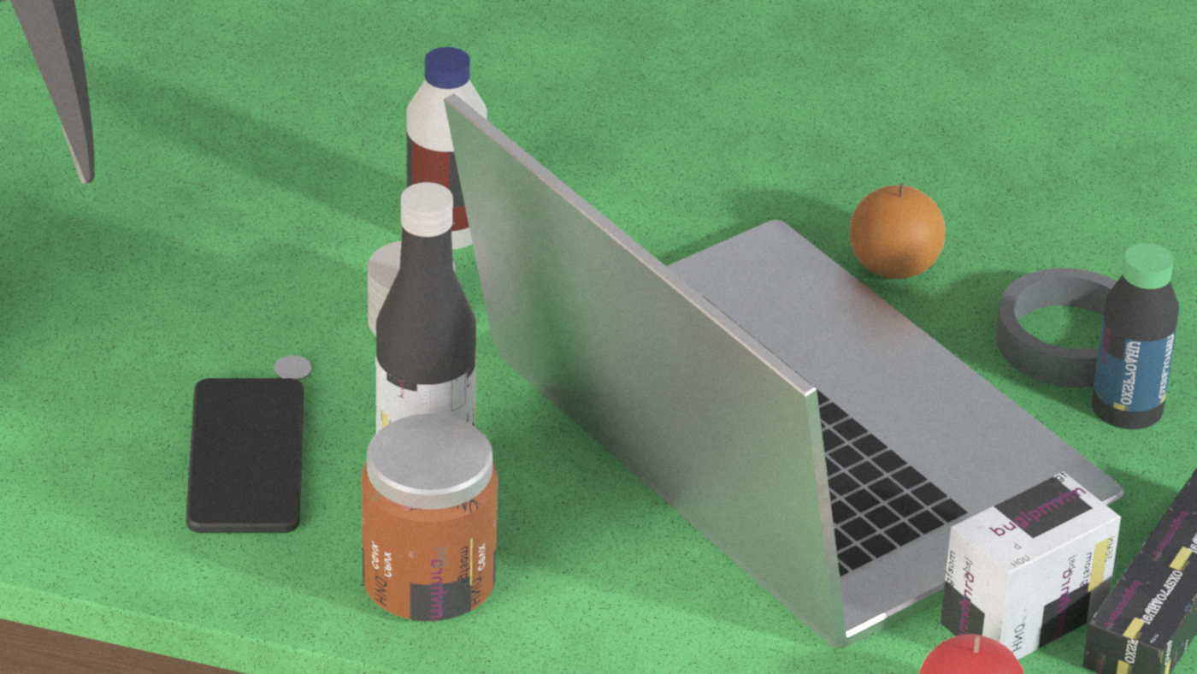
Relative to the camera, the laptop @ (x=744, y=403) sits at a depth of 7.5 feet.
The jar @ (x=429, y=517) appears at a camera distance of 7.6 feet.
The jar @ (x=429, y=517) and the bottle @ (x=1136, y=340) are 1.6 feet apart.
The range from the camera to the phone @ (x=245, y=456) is 8.1 feet.
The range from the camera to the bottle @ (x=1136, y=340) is 8.2 feet.
